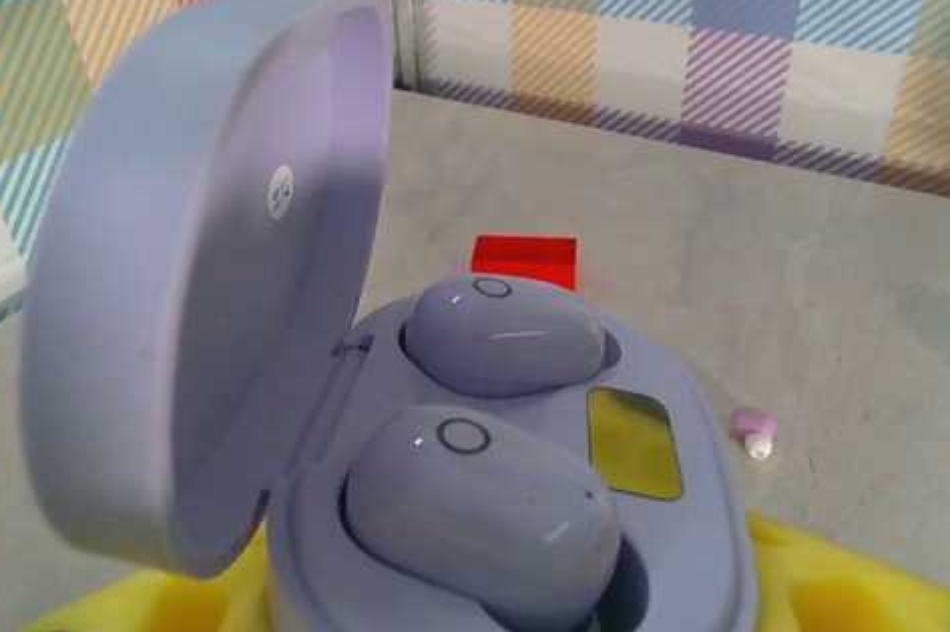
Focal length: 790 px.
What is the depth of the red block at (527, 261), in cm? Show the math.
Real span ≈ 6.2 cm
Edge pixels: (472, 259), (575, 263)
Span in pixels = √((575 - 472)² + (263 - 259)²) = 103 px
Distance from the camera = focal length · real span / span in pixels = 790 · 6.2 / 103 = 47.6 cm
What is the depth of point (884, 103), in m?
0.645
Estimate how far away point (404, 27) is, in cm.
79.6
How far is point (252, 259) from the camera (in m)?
0.077
